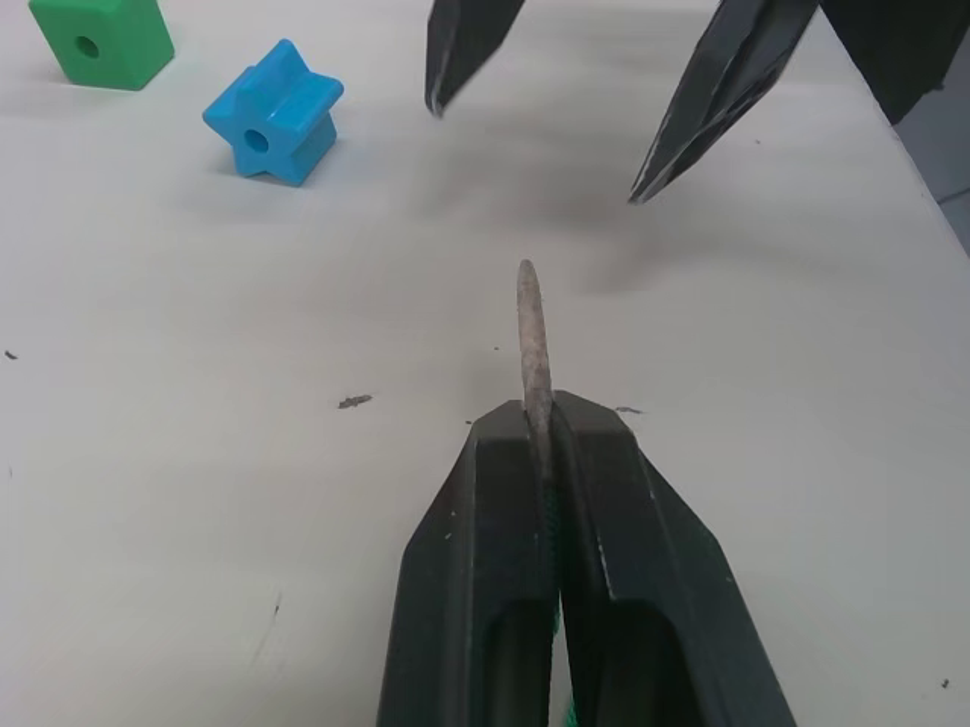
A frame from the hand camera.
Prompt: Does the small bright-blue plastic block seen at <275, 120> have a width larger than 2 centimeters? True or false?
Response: True

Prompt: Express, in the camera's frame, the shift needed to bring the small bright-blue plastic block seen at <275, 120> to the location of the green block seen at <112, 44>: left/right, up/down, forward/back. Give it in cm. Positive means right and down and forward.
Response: (-7.0, -4.2, +3.8)

